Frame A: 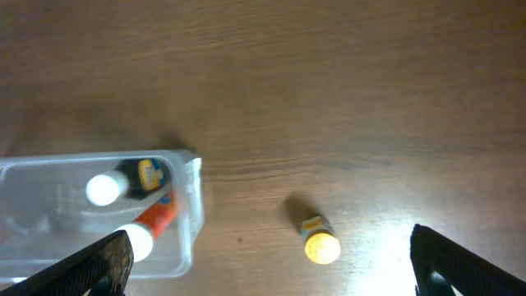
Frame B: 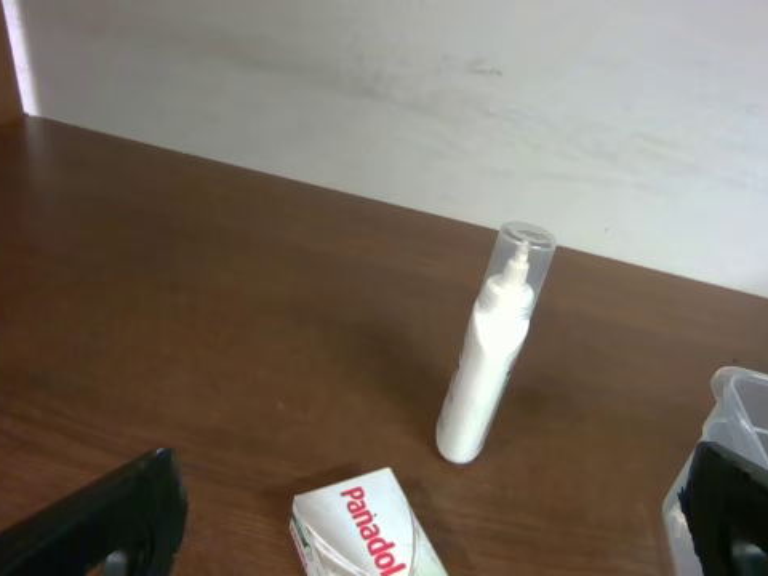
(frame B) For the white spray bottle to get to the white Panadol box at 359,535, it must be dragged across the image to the left.
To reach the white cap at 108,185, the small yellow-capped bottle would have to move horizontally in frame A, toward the left.
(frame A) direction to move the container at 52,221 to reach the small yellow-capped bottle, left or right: right
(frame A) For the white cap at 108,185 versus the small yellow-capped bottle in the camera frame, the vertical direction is up.
